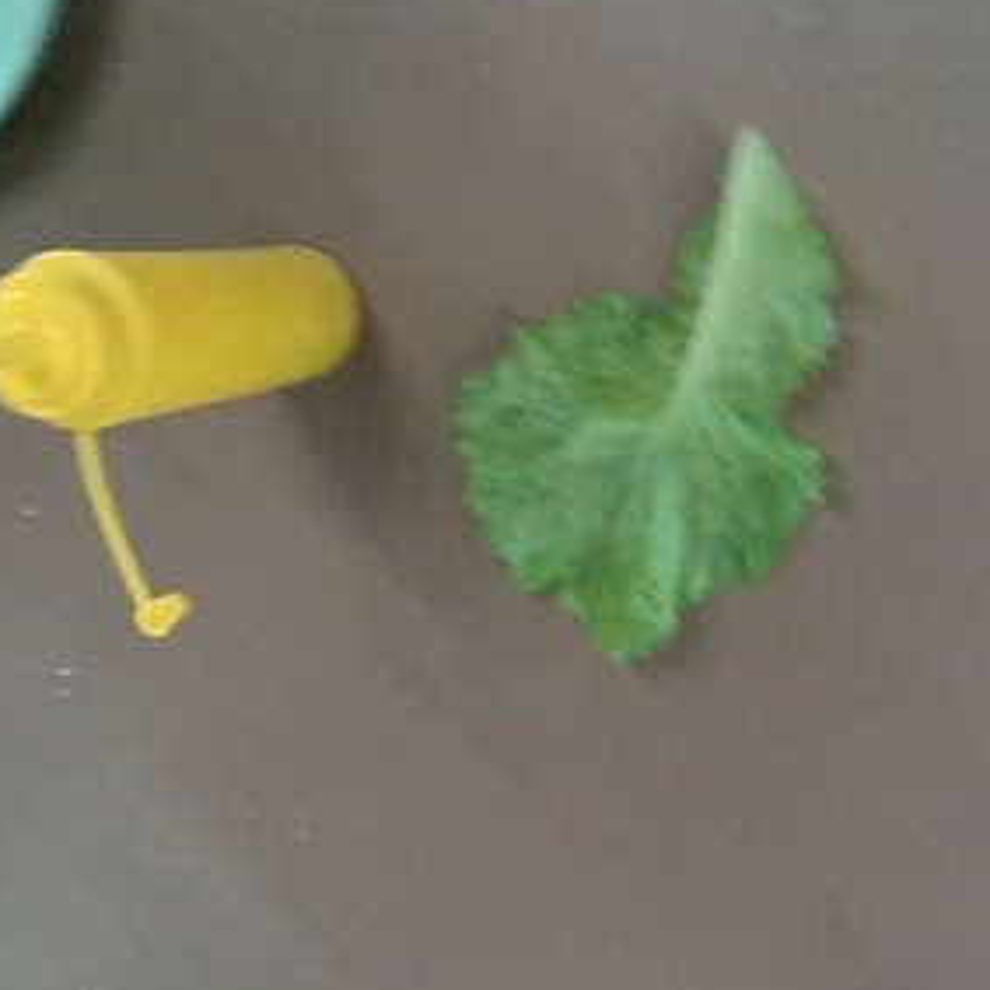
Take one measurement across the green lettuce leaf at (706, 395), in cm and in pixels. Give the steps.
Actual size ≈ 14.4 cm
Opposite edges: (513, 568), (837, 280)
Apparent size = √((837 − 513)² + (568 − 280)²) = 433 px
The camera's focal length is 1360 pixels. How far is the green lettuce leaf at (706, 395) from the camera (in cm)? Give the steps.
Depth = focal length × actual size / apparent size = 1360 × 14.4 / 433 = 45.2 cm
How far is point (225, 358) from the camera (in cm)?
40.1
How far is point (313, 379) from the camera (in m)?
0.49
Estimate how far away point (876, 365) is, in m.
0.42
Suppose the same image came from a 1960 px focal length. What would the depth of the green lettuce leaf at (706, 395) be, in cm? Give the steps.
Depth = focal length × actual size / apparent size = 1960 × 14.4 / 433 = 65.2 cm
